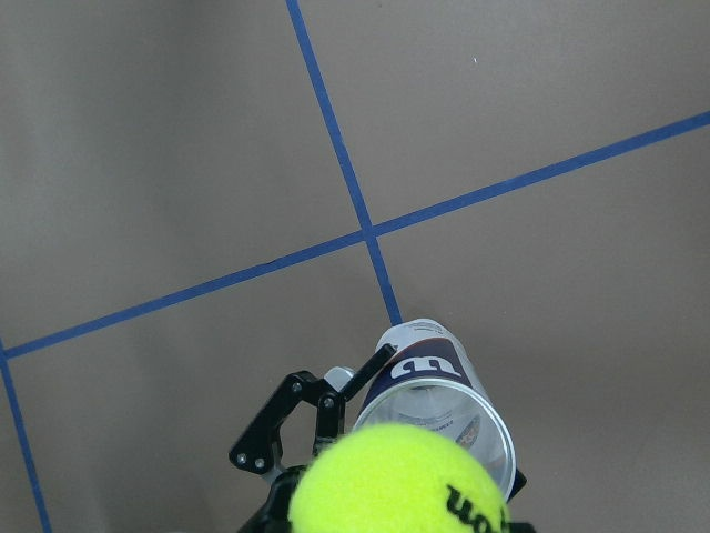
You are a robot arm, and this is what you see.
Can you tell how far the point at 575,375 is from the camera (inches)?
16.4 inches
is the point at 609,380 behind the point at 227,289 depth-wise
no
What distance separates the point at 486,103 from the camera (inches)?
16.9 inches
